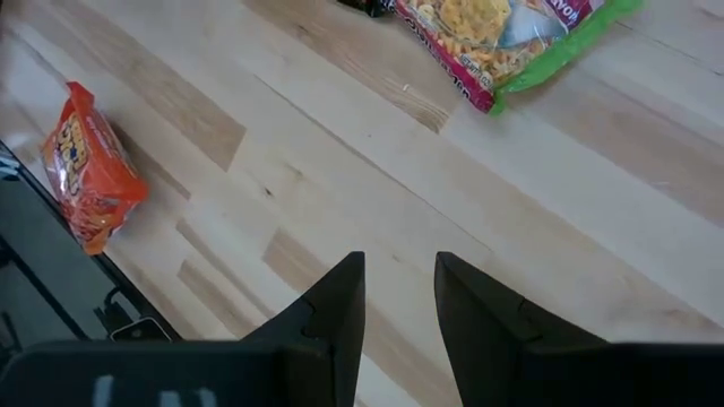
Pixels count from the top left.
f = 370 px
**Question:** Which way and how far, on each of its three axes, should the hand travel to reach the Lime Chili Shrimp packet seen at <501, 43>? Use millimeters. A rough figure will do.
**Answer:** right: 63 mm, up: 69 mm, forward: 123 mm

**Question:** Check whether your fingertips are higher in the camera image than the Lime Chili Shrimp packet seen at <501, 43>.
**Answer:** no

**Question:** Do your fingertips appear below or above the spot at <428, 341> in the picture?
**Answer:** above

